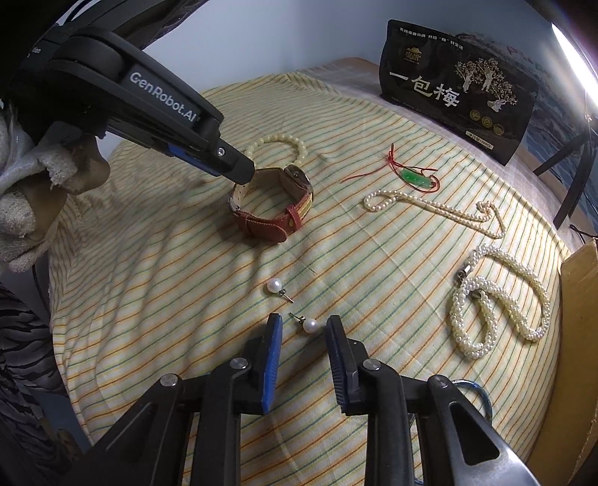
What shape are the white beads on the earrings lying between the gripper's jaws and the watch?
The white beads are round, like little balls.

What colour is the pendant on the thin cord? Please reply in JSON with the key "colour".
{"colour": "green"}

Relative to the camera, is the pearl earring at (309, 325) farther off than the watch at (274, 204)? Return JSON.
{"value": false}

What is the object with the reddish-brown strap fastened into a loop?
It looks like a wristwatch with a reddish-brown strap.

